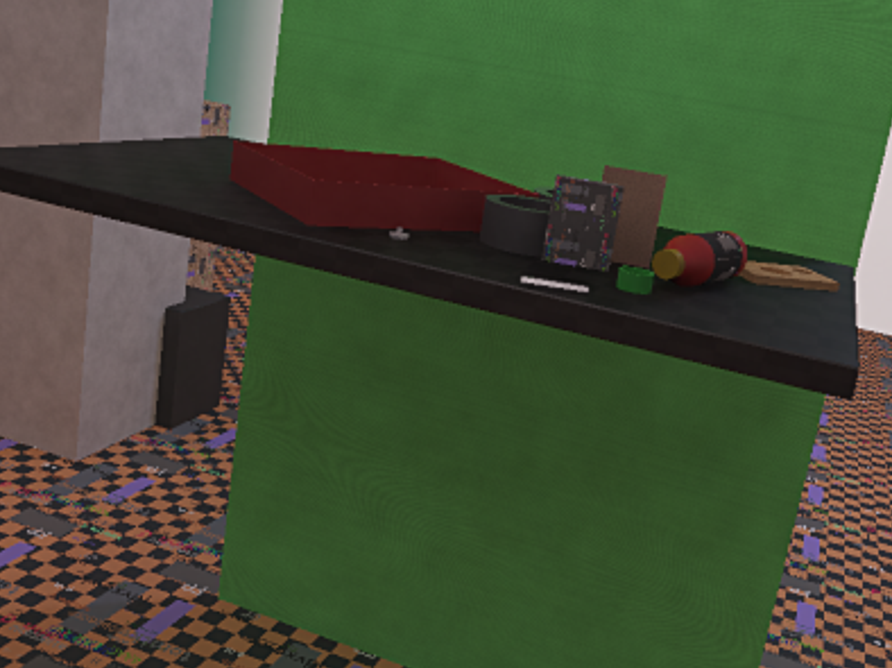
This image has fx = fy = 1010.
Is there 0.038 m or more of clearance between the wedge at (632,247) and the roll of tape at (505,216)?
No

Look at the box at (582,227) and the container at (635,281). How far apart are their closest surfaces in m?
About 0.048 m

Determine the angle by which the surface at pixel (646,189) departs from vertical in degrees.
About 0 deg

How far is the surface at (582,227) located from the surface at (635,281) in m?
About 0.102 m

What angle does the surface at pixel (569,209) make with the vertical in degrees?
About 0 deg

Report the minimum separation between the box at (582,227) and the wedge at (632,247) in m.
About 0.049 m

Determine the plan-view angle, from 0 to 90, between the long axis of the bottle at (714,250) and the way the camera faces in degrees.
About 38 deg

